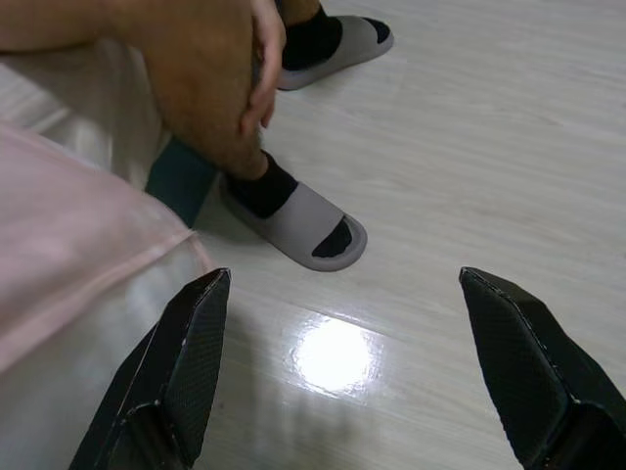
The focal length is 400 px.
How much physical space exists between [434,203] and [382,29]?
0.402 meters

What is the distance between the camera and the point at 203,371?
0.278 feet

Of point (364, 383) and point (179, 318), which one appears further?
point (364, 383)

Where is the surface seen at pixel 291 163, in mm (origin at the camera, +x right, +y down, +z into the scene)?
(-39, -122, 718)

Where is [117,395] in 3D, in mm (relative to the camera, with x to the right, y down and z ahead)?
(-35, 29, 70)

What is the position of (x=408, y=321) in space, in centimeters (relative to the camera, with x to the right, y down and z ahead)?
(13.8, 13.4, 57.9)

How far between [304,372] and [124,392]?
19.99 inches

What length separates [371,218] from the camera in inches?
25.93

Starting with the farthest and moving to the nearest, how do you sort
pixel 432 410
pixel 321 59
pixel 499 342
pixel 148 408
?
1. pixel 321 59
2. pixel 432 410
3. pixel 499 342
4. pixel 148 408

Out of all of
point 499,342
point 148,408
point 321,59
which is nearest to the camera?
point 148,408

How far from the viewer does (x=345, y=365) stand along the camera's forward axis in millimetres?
552

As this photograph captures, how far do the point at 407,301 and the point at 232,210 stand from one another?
1.006 ft

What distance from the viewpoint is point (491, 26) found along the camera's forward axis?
3.008 ft

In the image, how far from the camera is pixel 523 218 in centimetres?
69.3

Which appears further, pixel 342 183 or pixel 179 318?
pixel 342 183

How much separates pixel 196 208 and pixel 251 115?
0.275 meters

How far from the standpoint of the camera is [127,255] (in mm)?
184

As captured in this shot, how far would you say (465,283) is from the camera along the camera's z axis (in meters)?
0.111

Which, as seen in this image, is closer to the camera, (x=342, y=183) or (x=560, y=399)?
(x=560, y=399)

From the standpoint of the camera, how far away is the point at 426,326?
1.899ft

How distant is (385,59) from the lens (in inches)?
33.36

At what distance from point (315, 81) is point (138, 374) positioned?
2.613 feet

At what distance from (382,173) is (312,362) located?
1.139 feet
